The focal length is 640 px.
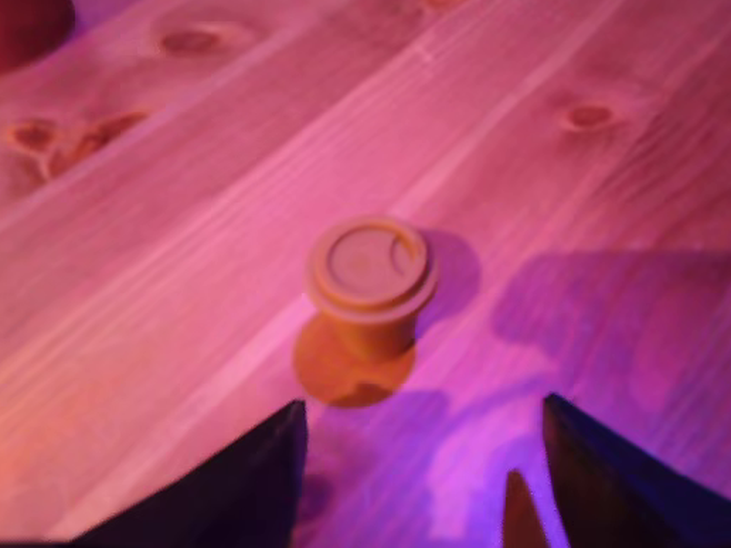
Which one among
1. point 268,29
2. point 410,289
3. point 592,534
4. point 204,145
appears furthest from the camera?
point 268,29

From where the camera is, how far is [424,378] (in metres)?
0.161

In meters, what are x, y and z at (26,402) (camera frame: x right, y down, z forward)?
(-0.084, 0.032, 0.163)

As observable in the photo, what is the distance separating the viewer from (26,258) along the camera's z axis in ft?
0.626

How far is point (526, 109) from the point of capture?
221mm

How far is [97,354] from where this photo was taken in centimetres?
17.0

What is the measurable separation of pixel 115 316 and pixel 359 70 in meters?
0.125

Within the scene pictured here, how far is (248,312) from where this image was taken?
0.577ft

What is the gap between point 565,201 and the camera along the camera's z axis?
19.4 cm

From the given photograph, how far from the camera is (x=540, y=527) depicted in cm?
13.8

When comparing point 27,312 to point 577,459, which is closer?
point 577,459

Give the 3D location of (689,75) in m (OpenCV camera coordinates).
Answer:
(0.117, -0.072, 0.227)

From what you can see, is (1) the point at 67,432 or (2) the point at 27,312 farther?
(2) the point at 27,312

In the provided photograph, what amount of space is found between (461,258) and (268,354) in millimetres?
61

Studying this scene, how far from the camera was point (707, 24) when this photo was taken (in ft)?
0.805

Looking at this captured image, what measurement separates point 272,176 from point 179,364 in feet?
0.229

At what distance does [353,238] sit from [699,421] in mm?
94
